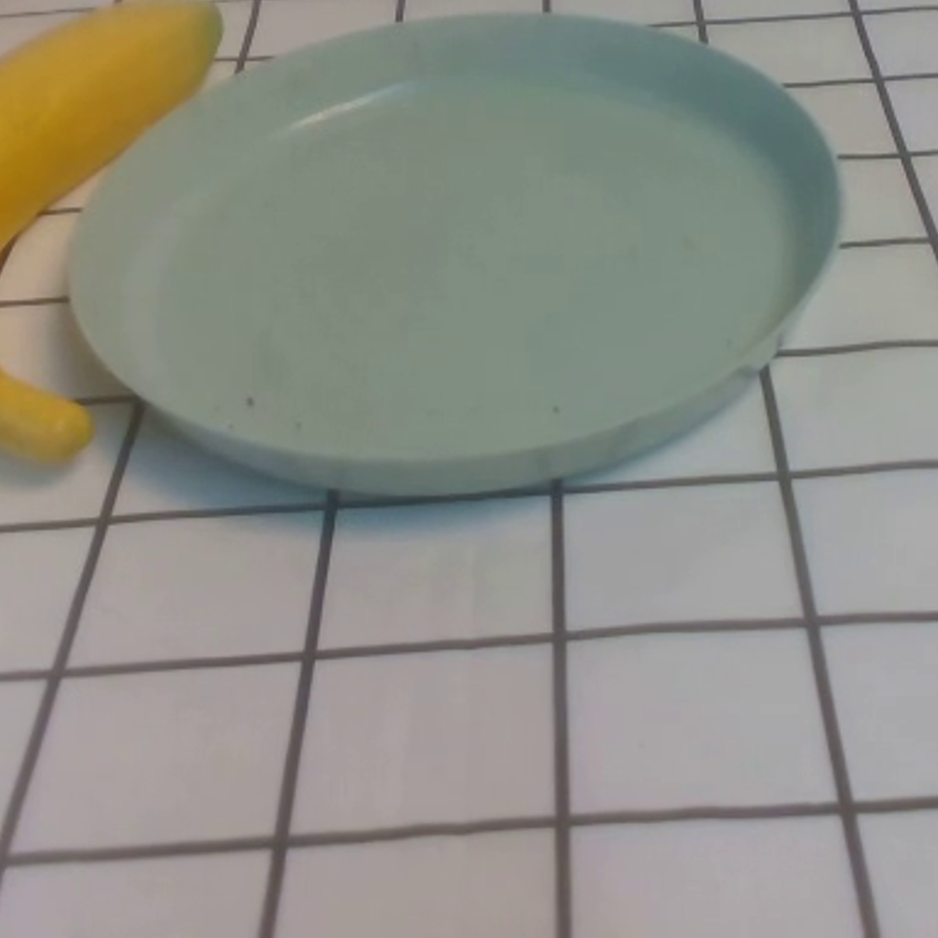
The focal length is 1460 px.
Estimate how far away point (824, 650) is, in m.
0.279
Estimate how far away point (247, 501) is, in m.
0.309
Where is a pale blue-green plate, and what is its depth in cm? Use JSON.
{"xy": [453, 255], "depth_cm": 37.0}
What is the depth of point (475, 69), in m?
0.430
